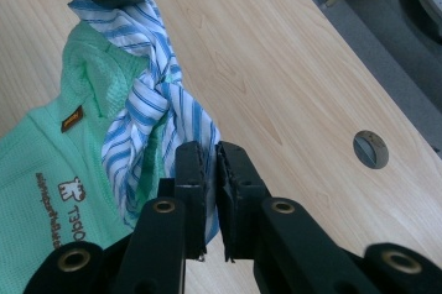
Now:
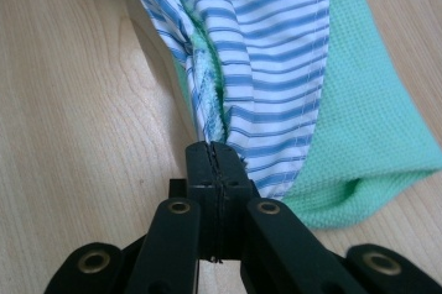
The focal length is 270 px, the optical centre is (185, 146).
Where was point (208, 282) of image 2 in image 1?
out of view
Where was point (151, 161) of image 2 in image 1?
out of view
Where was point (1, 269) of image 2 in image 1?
out of view
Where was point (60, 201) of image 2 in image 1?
out of view
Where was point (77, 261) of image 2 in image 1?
on the gripper
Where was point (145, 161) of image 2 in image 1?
out of view
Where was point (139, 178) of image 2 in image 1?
out of view
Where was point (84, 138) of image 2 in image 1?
out of view
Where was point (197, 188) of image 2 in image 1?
on the gripper
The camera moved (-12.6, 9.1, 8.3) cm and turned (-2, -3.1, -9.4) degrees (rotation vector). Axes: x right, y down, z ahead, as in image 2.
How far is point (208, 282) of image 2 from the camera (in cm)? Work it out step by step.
In image 1: out of view, so can't triangulate
Depth ≈ 12.0 cm
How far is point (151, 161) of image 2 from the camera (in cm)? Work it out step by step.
In image 1: out of view, so can't triangulate
Depth ≈ 12.9 cm
